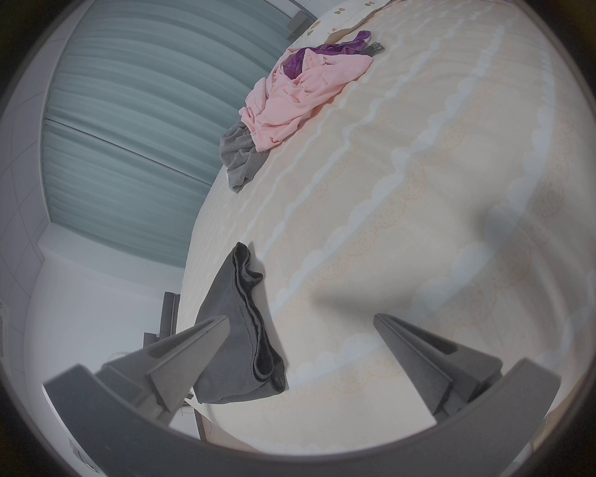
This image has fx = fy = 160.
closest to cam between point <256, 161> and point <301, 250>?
point <301, 250>
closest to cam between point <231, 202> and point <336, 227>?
point <336, 227>
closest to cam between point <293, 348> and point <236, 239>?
point <293, 348>
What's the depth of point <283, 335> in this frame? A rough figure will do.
6 inches
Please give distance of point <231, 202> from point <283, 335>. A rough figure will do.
16 inches
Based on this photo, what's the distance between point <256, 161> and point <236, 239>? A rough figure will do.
7 inches
